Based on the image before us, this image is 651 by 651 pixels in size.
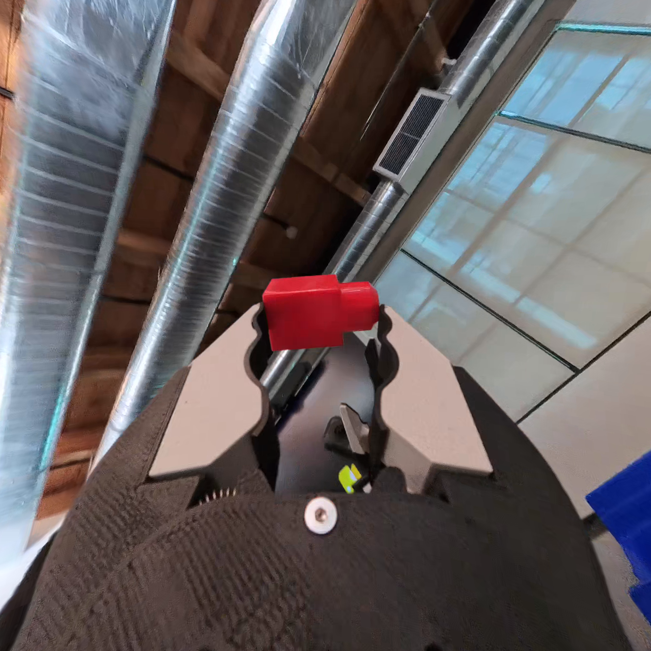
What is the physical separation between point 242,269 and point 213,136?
134.1 cm

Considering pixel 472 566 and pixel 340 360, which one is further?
pixel 340 360

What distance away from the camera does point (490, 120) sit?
106.50 inches

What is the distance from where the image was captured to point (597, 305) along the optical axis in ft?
7.052

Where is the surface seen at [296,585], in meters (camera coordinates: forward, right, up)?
(0.042, -0.004, -0.040)

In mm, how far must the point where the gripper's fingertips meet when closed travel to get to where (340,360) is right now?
1653

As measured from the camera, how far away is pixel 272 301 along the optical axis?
0.132m

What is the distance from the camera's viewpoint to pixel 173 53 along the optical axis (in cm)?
147.2

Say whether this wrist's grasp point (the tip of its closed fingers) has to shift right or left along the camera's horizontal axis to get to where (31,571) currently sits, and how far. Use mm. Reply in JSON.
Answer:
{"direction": "left", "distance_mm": 341}

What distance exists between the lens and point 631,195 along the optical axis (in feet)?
6.828

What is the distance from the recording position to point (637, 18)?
2.072m

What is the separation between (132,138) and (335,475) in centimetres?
217.7

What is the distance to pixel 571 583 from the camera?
0.045 meters

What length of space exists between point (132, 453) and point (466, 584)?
7.2cm

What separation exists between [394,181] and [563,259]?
1583 millimetres

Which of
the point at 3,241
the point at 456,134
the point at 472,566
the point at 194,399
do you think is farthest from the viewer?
the point at 456,134

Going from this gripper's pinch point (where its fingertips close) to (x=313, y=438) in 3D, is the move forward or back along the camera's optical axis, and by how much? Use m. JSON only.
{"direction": "forward", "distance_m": 1.724}

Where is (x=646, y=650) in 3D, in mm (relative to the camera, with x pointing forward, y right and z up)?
(293, 344, -349)

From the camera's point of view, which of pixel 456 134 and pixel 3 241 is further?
pixel 456 134

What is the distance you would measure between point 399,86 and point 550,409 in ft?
10.605

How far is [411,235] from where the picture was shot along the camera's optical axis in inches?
125.82

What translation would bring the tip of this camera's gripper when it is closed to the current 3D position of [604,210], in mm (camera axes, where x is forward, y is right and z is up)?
(2012, 2215, 897)

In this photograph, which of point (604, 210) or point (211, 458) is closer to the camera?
point (211, 458)

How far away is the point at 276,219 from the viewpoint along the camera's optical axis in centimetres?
282.1

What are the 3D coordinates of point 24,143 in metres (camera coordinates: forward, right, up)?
(1.201, -1.325, 0.800)

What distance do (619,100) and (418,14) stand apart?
172.2 cm

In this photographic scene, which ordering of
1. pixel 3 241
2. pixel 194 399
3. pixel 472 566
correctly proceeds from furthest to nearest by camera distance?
pixel 3 241, pixel 194 399, pixel 472 566
